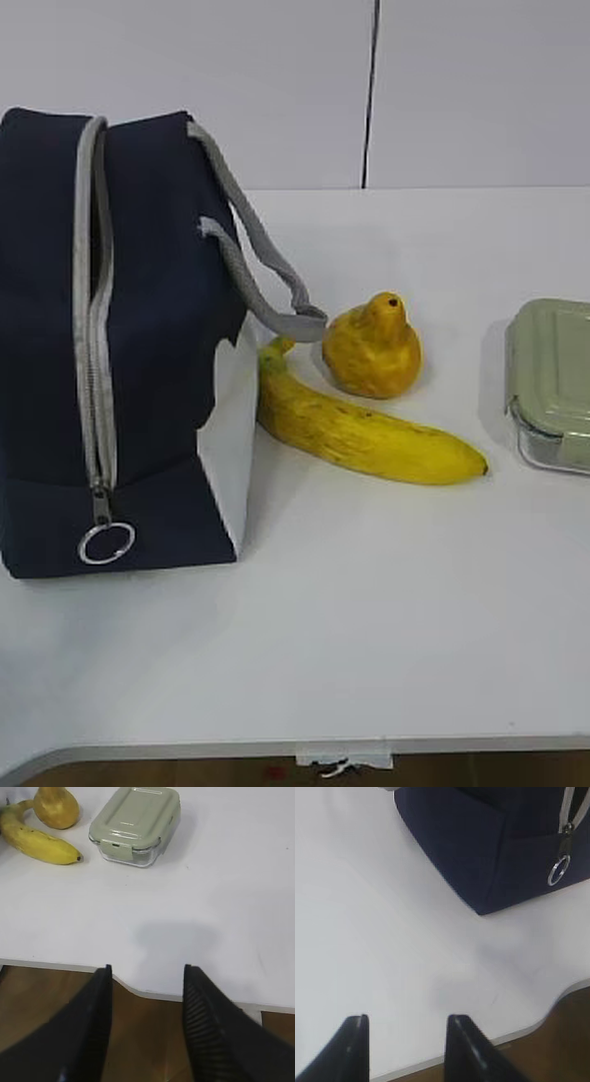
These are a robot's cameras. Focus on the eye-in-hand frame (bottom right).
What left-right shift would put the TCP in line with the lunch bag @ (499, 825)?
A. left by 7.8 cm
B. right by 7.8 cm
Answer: B
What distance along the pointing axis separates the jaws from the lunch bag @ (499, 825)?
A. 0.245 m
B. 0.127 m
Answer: A
